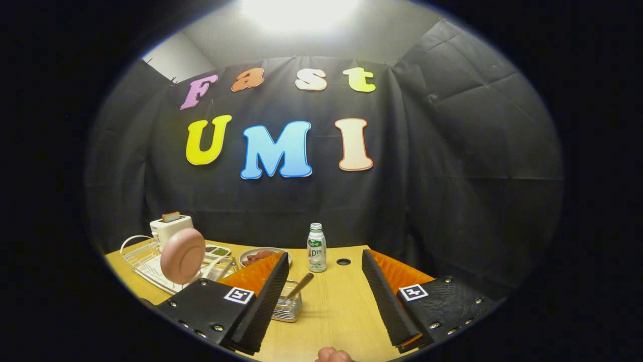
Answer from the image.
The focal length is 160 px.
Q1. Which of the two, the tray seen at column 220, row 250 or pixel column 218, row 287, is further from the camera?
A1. The tray seen at column 220, row 250.

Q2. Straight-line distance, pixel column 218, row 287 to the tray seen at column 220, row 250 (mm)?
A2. Somewhere around 683mm.

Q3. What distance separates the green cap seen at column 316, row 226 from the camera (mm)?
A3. Roughly 486mm from the viewpoint.

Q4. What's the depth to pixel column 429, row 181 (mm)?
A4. Roughly 641mm from the viewpoint.

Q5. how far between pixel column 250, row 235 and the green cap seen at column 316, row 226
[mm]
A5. roughly 417mm

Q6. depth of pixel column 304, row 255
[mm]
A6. 635mm, roughly.

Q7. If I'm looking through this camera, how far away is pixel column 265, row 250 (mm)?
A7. Depth: 604mm.

